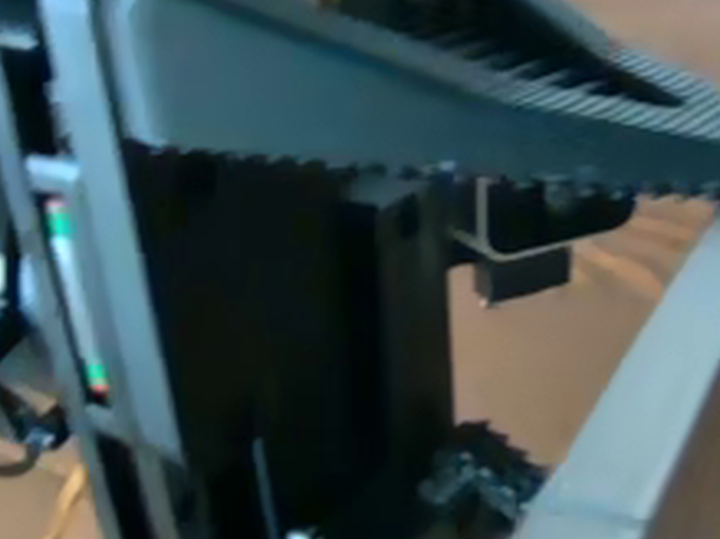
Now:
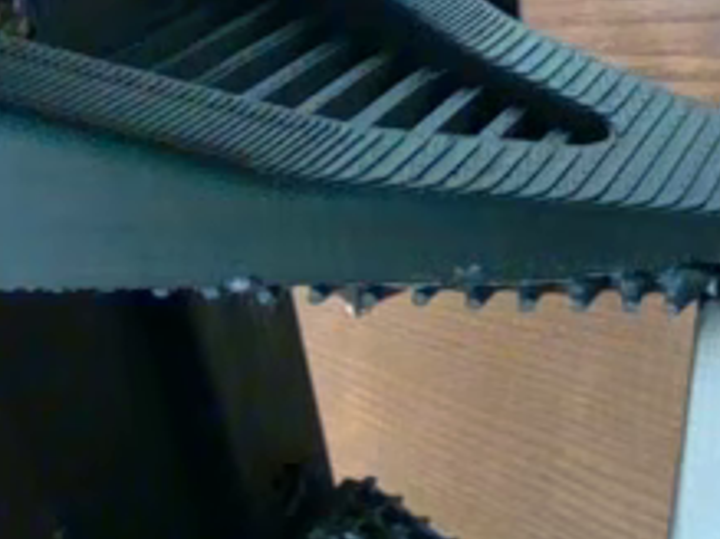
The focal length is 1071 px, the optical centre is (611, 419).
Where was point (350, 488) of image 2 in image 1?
moved
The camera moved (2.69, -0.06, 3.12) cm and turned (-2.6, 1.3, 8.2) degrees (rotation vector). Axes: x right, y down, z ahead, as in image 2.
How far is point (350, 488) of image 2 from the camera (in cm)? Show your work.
In image 1: it moved, so can't triangulate
Estimated depth: about 17.0 cm
